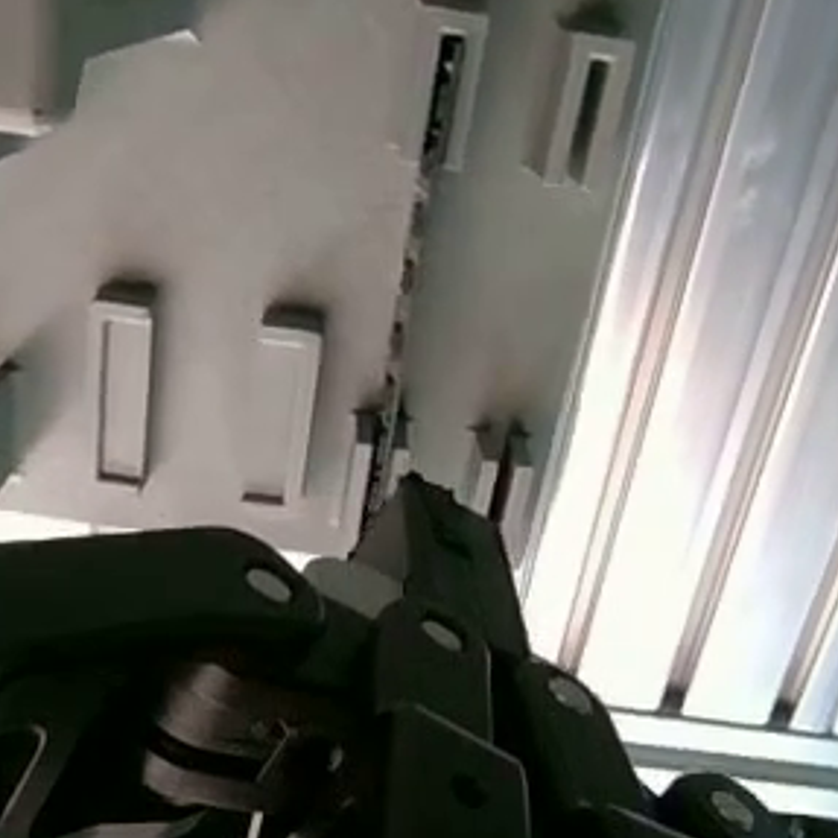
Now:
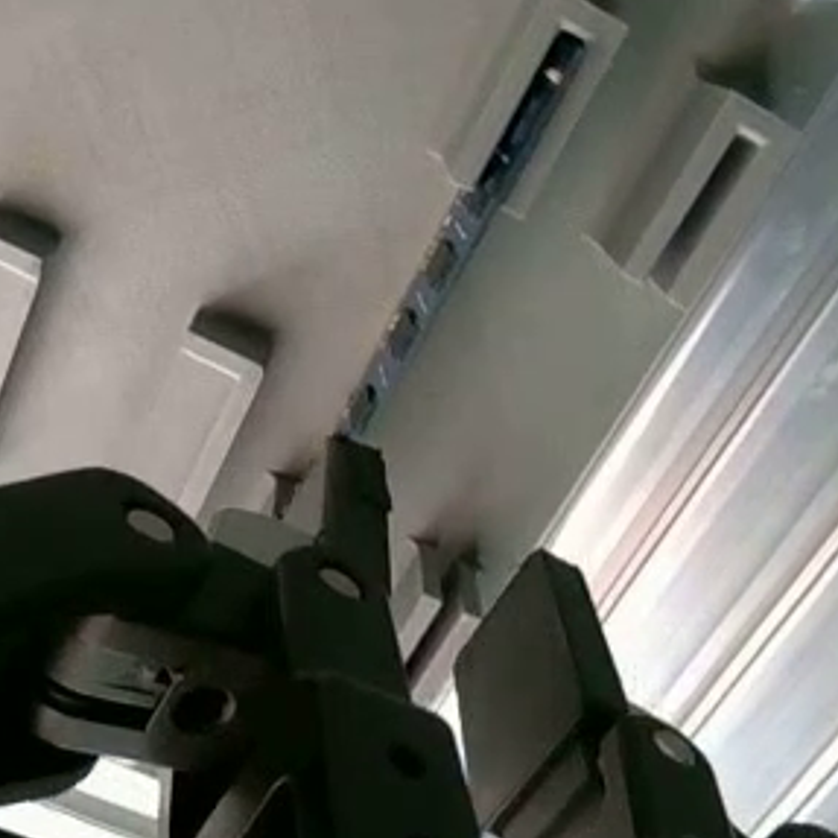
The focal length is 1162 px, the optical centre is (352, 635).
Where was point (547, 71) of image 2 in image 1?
[444, 65]
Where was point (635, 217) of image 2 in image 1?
[544, 142]
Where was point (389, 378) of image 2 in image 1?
[407, 310]
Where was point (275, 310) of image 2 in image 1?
[317, 291]
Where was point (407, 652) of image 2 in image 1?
[485, 509]
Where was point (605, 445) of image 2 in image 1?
[591, 313]
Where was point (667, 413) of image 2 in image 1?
[629, 274]
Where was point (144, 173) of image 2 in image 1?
[201, 227]
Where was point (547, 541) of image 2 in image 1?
[572, 400]
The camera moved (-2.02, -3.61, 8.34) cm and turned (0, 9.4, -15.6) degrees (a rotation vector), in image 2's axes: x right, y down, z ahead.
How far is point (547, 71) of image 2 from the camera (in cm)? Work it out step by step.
Same point in image 1: (444, 65)
Lens distortion: small
Without the rotation = (444, 65) rotated by (0, -9.4, 15.6) degrees = (404, 90)
Disparity in x = 404 - 547 = -143 px
Pixels from centre = 404 - 352 = 52 px
Depth = (focal length * move right - pixels from centre * move ahead) / disparity = (1162 * (-2.02) - 52 * 8.34) / (-143) = (-2347.24 - 433.68) / (-143) = -2780.92 / (-143) = 19.4 cm
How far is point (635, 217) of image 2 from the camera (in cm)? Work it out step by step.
Same point in image 1: (544, 142)
Lens distortion: small
Without the rotation = (544, 142) rotated by (0, -9.4, 15.6) degrees = (476, 196)
Disparity in x = 476 - 635 = -159 px
Pixels from centre = 476 - 352 = 124 px
Depth = (focal length * move right - pixels from centre * move ahead) / disparity = (1162 * (-2.02) - 124 * 8.34) / (-159) = (-2347.24 - 1034.16) / (-159) = -3381.4 / (-159) = 21.3 cm
